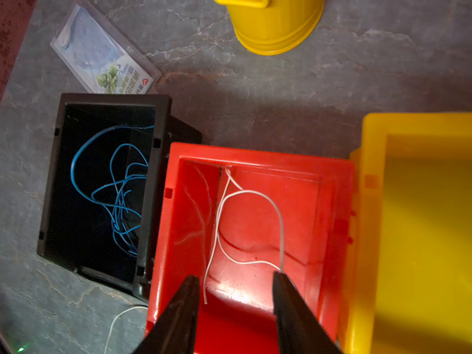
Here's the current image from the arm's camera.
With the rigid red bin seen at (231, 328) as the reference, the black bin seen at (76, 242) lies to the left in the picture.
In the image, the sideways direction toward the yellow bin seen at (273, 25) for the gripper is right.
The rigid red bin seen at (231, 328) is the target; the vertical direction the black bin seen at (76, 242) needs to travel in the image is down.
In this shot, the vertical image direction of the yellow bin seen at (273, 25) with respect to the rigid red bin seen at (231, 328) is up.
